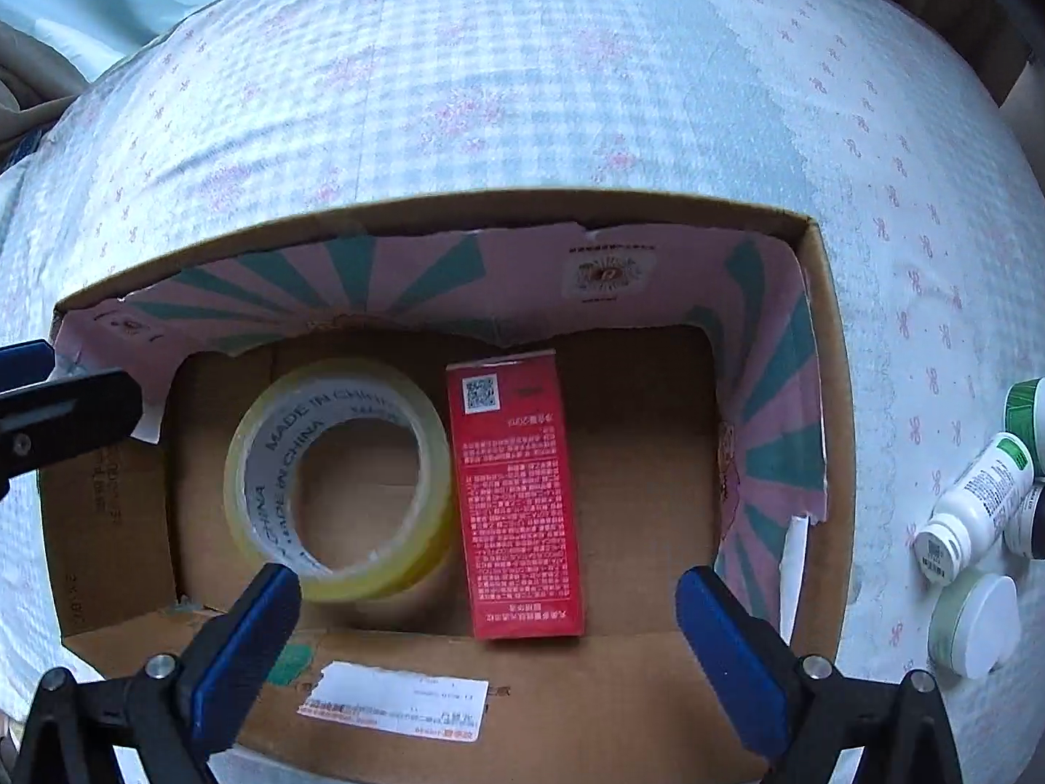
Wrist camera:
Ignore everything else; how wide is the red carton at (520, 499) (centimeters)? 3.9
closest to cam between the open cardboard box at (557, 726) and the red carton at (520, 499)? open cardboard box
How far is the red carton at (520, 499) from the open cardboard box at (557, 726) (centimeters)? 7.6
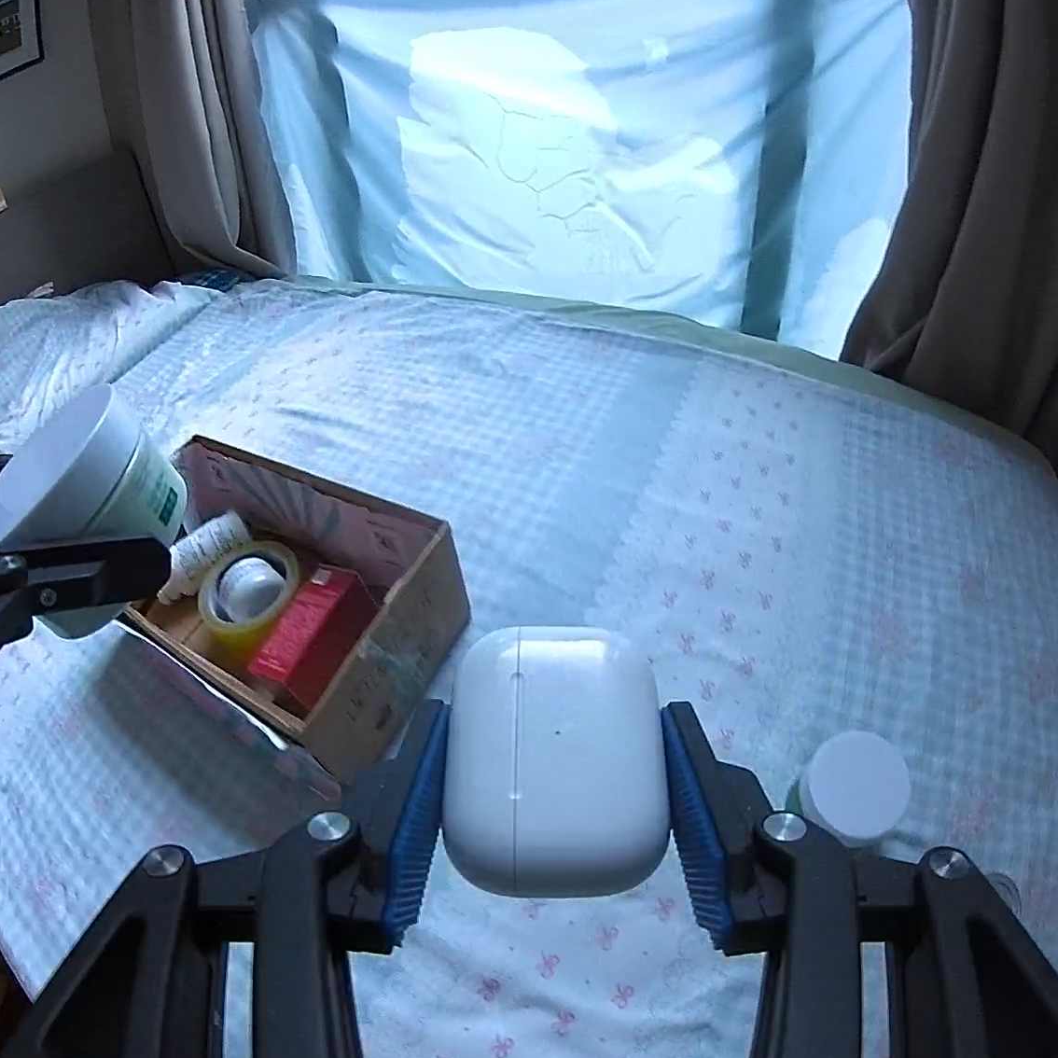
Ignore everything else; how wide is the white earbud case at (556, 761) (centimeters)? 4.0
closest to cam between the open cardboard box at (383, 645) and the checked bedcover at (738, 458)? open cardboard box
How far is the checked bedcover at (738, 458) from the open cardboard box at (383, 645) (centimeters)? 35.7
